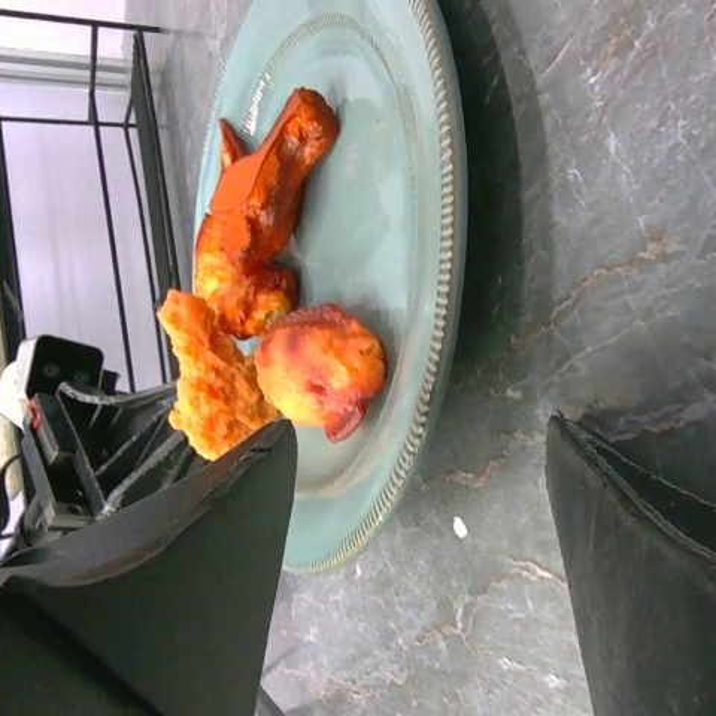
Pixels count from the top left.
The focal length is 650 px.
**Question:** how far is the food at pixel (316, 357) off the gripper centerline, left or right? Answer in centimeters. No need to be exact. Answer in a sentence.
**Answer:** Centering the tool tip on the food at pixel (316, 357) calls for a sideways translation of 3 centimeters to the left.

**Question:** which way to nudge the arm for the plate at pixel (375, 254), left or right
Answer in a sentence.
**Answer:** To center on the plate, the arm must translate left.

**Question:** How much reach is still needed along the approach axis to get level with the food at pixel (316, 357)? Answer in centimeters. No need to be exact. Answer in a sentence.
**Answer:** Along where the gripper points, the separation between its tips and the food at pixel (316, 357) is 5 centimeters.

